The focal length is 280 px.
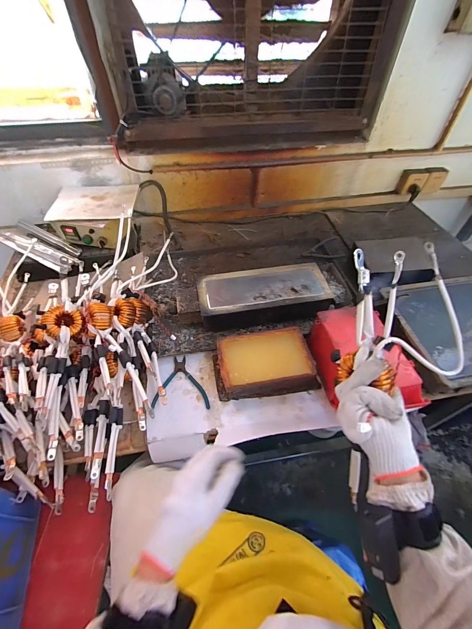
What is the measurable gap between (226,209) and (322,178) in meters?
0.393

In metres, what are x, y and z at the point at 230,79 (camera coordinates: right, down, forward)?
(-0.019, -0.896, 1.062)

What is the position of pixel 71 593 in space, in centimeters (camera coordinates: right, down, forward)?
(-28.4, 48.2, 48.1)

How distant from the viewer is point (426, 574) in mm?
274

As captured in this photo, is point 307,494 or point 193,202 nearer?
point 193,202

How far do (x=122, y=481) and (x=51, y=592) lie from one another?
0.196 meters

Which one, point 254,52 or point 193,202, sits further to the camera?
point 193,202

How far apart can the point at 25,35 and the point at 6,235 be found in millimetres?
544

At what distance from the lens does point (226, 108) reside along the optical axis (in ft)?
2.830

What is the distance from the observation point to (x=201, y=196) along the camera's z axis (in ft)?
3.470

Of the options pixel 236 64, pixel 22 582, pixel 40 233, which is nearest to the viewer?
pixel 22 582

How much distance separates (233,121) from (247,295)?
0.588 meters

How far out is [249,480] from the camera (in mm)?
1268

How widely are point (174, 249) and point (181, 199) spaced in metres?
0.220

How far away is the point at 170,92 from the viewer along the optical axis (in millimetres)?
847

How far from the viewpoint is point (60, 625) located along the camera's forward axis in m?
0.455

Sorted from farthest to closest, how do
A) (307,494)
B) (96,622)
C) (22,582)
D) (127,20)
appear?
(307,494), (127,20), (22,582), (96,622)

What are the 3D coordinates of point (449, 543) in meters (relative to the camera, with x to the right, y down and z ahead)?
(0.224, 0.241, 0.292)

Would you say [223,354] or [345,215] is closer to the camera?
[223,354]

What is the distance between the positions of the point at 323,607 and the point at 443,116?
1393 millimetres

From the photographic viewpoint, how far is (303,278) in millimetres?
755

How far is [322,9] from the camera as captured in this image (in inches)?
38.07

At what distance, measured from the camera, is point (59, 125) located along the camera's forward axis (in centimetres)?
88.2
